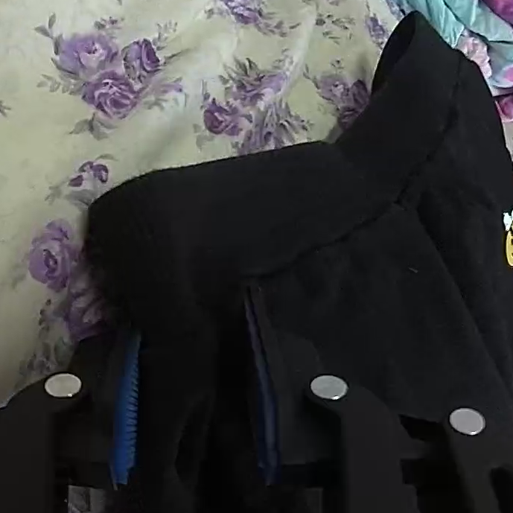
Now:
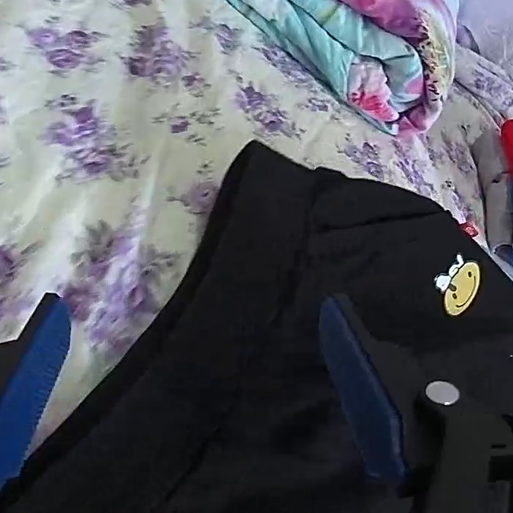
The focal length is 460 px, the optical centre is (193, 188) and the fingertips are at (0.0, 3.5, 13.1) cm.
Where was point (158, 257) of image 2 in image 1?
[292, 118]
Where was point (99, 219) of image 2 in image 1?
[247, 57]
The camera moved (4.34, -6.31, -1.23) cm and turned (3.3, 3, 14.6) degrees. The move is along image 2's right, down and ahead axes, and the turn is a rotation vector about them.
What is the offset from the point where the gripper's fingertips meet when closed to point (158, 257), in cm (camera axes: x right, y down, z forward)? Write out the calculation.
Same point in image 1: (292, 118)
Lens distortion: small
With the camera's turn undone = (292, 118) rotated by (-3.3, -3, -14.6) degrees = (250, 126)
Shift in y = 126 − 257 = -131 px
Pixels from centre = 126 − 188 = -62 px
Depth = (focal length × move down − pixels from centre × move ahead) ÷ shift = (460 × (-6.31) − (-62) × (-1.23)) ÷ (-131) = (-2902.6 − 76.26) ÷ (-131) = -2978.86 ÷ (-131) = 22.7 cm
Right of the camera = (x − centre x) × depth ÷ focal length = (158 − 193) × 22.7 ÷ 460 = -1.7 cm
Down from the camera = (y − centre y) × depth ÷ focal length = (257 − 188) × 22.7 ÷ 460 = 3.4 cm
From the fingertips = (right, down, depth) − fingertips = (-1.7, 3.4, 22.7) − (0.0, 3.5, 13.1) = (-1.7, -0.1, 9.6) cm
Between the fingers? no
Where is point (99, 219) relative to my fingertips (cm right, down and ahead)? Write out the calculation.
Same point in image 1: (247, 57)
Lens distortion: small
With the camera's turn undone = (247, 57) rotated by (-3.3, -3, -14.6) degrees = (192, 79)
Shift in y = 79 − 219 = -140 px
Pixels from centre = 79 − 188 = -109 px
Depth = (focal length × move down − pixels from centre × move ahead) ÷ shift = (460 × (-6.31) − (-109) × (-1.23)) ÷ (-140) = (-2902.6 − 134.07) ÷ (-140) = -3036.67 ÷ (-140) = 21.7 cm
Right of the camera = (x − centre x) × depth ÷ focal length = (99 − 193) × 21.7 ÷ 460 = -4.4 cm
Down from the camera = (y − centre y) × depth ÷ focal length = (219 − 188) × 21.7 ÷ 460 = 1.5 cm
From the fingertips = (right, down, depth) − fingertips = (-4.4, 1.5, 21.7) − (0.0, 3.5, 13.1) = (-4.4, -2.0, 8.6) cm
Between the fingers? no
